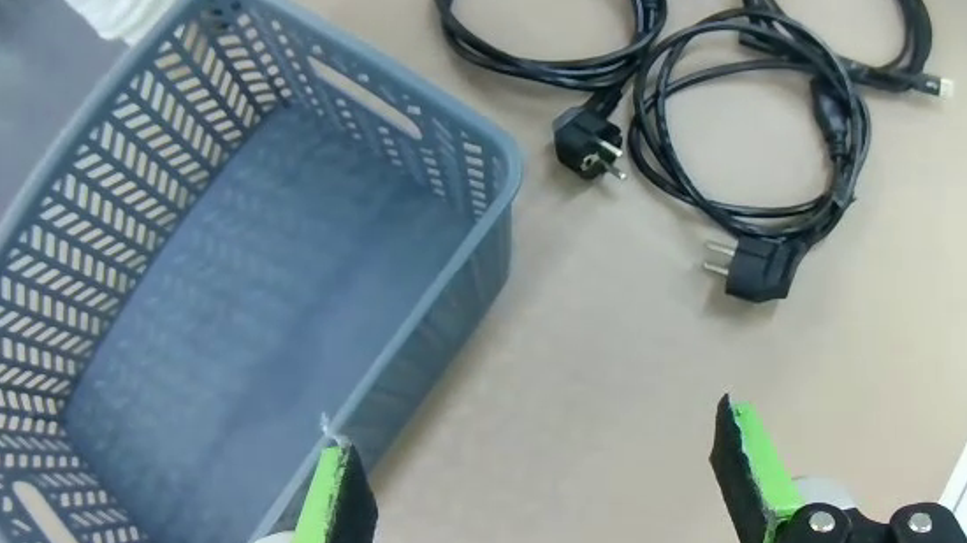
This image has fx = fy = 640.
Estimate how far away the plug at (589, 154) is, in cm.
37.9
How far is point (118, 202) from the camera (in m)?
0.314
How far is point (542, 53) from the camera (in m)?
0.410
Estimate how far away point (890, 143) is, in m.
0.394
